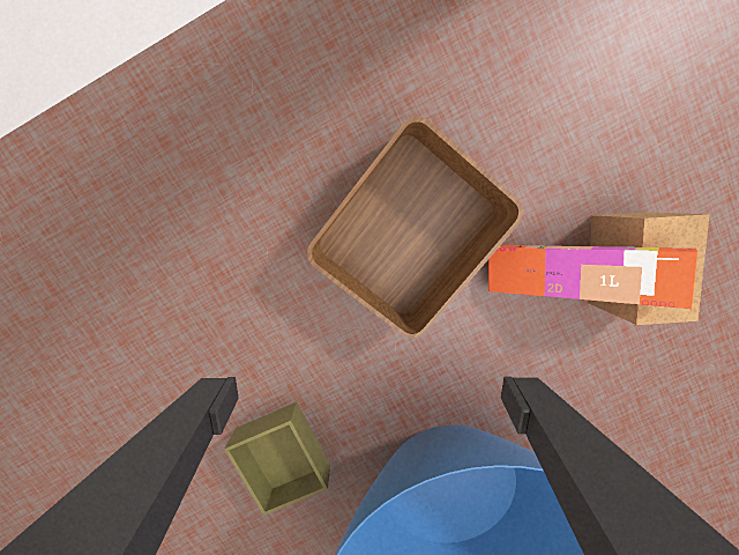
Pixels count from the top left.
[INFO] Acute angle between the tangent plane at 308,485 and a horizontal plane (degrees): 90
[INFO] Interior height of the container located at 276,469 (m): 0.03
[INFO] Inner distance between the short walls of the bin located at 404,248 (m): 0.13
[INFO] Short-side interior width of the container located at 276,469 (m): 0.06
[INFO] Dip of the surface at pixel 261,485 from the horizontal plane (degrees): 89
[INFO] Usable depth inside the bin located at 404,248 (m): 0.06
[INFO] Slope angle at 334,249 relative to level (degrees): 0
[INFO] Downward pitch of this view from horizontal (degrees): 79
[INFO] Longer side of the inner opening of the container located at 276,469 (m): 0.07
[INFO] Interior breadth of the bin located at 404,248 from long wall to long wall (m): 0.11
